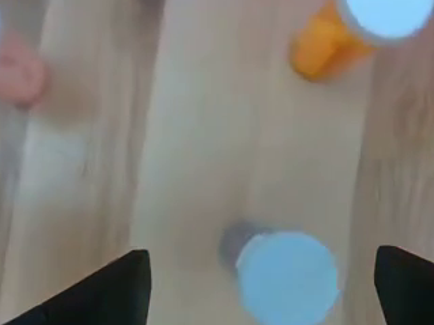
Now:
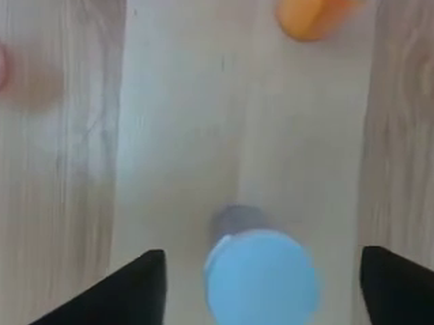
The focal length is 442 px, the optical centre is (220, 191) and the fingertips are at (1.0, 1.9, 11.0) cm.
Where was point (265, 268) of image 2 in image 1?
[293, 263]
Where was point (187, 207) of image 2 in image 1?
[199, 220]
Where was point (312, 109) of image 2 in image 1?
[315, 141]
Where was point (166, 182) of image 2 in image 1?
[182, 196]
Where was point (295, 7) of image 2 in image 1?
[311, 50]
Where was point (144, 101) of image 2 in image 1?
[169, 122]
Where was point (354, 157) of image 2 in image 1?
[349, 185]
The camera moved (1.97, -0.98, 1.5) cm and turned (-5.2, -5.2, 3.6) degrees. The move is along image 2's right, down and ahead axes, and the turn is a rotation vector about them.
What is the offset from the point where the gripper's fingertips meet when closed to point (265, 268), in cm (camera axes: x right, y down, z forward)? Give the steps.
Same point in image 1: (293, 263)
Lens distortion: small
Corrected for the turn = (293, 263) rotated by (5.2, 5.2, -3.6) degrees = (337, 217)
Parallax in x = 337 - 265 = 72 px
Pixels from centre = 337 - 220 = 117 px
Depth = (focal length · move right - pixels from centre · move ahead) / parallax = (442 · 1.97 - 117 · 1.5) / 72 = (870.74 - 175.5) / 72 = 695.24 / 72 = 9.7 cm
Right of the camera = (x - centre x) · depth / focal length = (265 - 220) · 9.7 / 442 = 1.0 cm
Down from the camera = (y - centre y) · depth / focal length = (268 - 191) · 9.7 / 442 = 1.7 cm
From the fingertips = (right, down, depth) - fingertips = (1.0, 1.7, 9.7) - (1.0, 1.9, 11.0) = (0.0, -0.2, -1.3) cm
Is that point where the fingertips would close? yes
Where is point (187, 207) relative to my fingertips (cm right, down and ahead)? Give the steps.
Same point in image 1: (199, 220)
Lens distortion: small
Corrected for the turn = (199, 220) rotated by (5.2, 5.2, -3.6) degrees = (240, 180)
Parallax in x = 240 - 187 = 53 px
Pixels from centre = 240 - 220 = 20 px
Depth = (focal length · move right - pixels from centre · move ahead) / parallax = (442 · 1.97 - 20 · 1.5) / 53 = (870.74 - 30) / 53 = 840.74 / 53 = 15.9 cm
Right of the camera = (x - centre x) · depth / focal length = (187 - 220) · 15.9 / 442 = -1.2 cm
Down from the camera = (y - centre y) · depth / focal length = (207 - 191) · 15.9 / 442 = 0.6 cm
From the fingertips = (right, down, depth) - fingertips = (-1.2, 0.6, 15.9) - (1.0, 1.9, 11.0) = (-2.2, -1.3, 4.9) cm
Is that point where the fingertips would close? no
